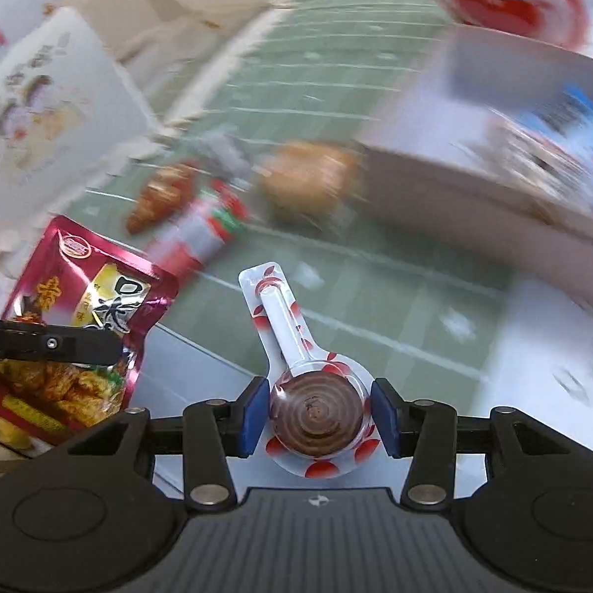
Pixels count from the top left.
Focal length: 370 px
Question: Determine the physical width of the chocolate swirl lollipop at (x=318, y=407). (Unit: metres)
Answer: 0.032 m.

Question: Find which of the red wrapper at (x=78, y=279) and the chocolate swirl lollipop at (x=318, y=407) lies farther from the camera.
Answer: The red wrapper.

